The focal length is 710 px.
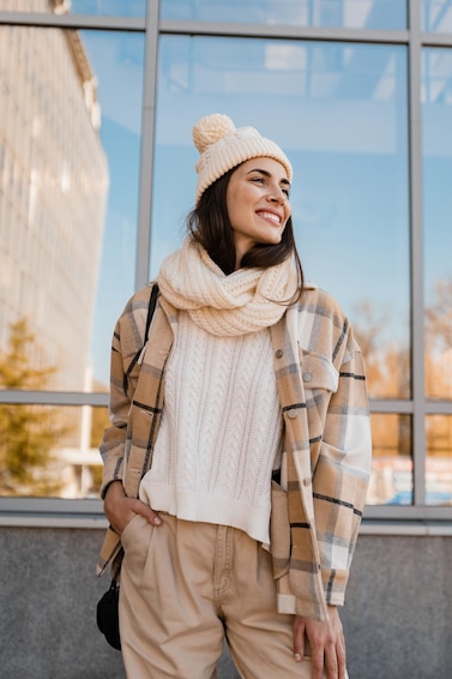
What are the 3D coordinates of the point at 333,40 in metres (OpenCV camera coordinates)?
(0.60, -1.67, 3.97)

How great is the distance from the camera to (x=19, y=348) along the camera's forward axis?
381cm

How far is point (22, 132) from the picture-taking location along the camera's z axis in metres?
3.98

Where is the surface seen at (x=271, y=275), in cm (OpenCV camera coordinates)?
(11, -16, 174)

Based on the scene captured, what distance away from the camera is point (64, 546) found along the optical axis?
10.5ft

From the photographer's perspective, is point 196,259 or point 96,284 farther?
point 96,284

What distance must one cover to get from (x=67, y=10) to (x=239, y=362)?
306 centimetres

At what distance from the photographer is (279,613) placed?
1.60 metres

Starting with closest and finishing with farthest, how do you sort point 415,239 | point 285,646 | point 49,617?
point 285,646, point 49,617, point 415,239

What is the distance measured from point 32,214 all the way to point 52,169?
0.28m

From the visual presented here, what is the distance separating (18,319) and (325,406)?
258cm

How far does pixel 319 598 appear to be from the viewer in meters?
1.54

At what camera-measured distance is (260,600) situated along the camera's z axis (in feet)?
5.26

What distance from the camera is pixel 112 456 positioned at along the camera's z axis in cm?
190

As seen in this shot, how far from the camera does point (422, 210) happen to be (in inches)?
151

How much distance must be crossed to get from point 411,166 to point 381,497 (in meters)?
1.77

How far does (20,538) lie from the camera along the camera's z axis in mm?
3198

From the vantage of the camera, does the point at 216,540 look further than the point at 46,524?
No

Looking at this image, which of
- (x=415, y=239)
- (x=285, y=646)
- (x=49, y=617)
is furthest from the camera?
(x=415, y=239)

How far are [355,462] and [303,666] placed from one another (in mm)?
468

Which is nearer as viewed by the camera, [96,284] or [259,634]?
[259,634]

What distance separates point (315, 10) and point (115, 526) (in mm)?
3308

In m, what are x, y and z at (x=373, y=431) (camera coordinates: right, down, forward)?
(0.77, 0.48, 3.68)
